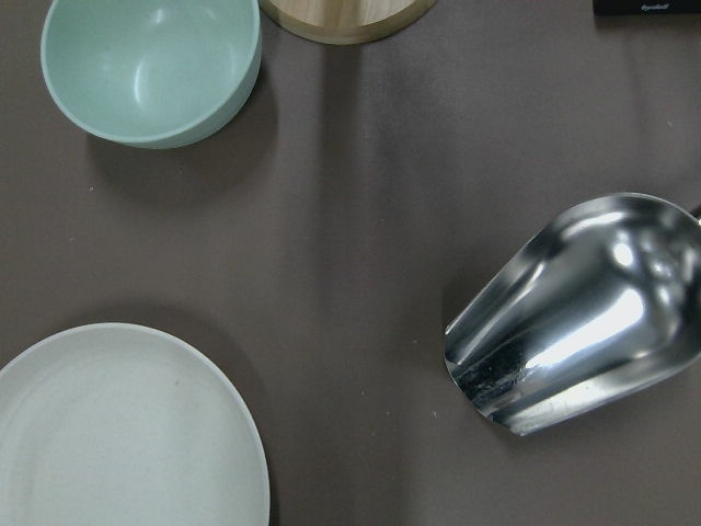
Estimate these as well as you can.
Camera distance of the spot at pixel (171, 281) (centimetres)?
32.8 centimetres
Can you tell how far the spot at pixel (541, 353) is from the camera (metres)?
0.274 metres
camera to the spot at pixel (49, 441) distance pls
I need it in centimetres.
31.6 centimetres
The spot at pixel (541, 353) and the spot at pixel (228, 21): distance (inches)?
11.1 inches
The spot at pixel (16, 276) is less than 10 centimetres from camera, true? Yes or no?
No
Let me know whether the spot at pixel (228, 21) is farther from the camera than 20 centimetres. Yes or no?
Yes
